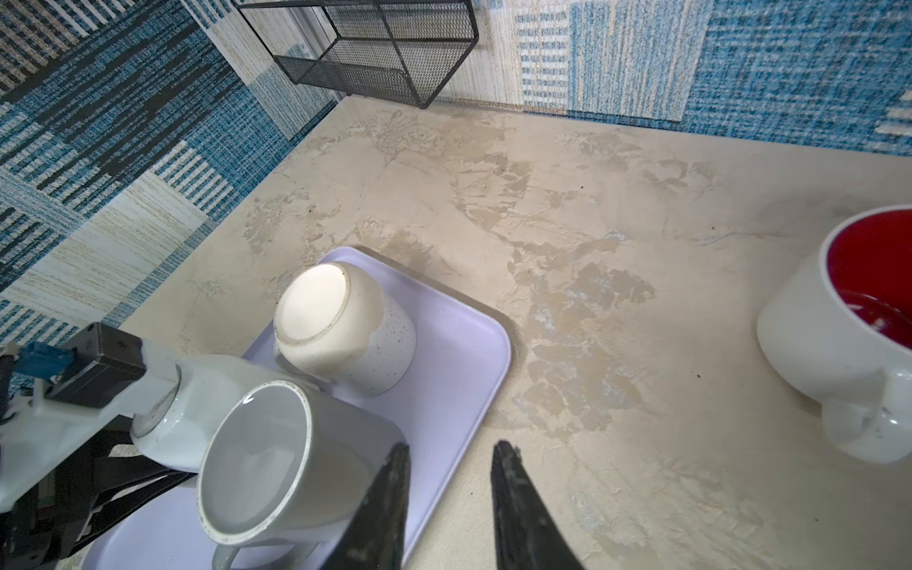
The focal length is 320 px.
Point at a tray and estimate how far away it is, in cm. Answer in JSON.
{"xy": [438, 402], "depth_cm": 27.2}
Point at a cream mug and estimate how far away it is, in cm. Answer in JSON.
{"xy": [343, 327], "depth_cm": 22.7}
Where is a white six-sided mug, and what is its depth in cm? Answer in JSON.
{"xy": [296, 454], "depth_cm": 16.7}
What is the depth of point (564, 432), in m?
0.233
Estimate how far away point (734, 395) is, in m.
0.213
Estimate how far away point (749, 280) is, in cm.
24.4
